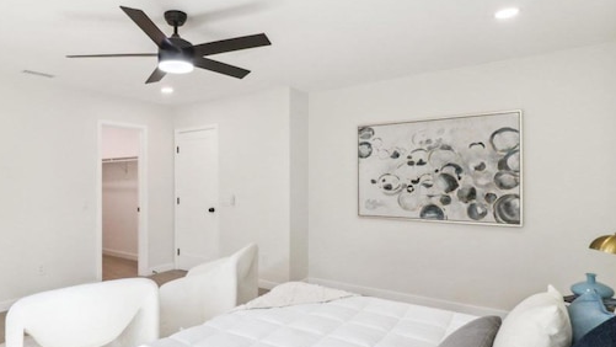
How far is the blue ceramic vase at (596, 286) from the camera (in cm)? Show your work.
Opposite edges: (570, 287), (614, 291)
Actual size: about 26.8 cm
Apparent size = sqrt((614 - 570)^2 + (291 - 287)^2) = 44 px
Focal length: about 380 px
Distance from the camera = focal length * actual size / apparent size = 380 * 26.8 / 44 = 231.5 cm
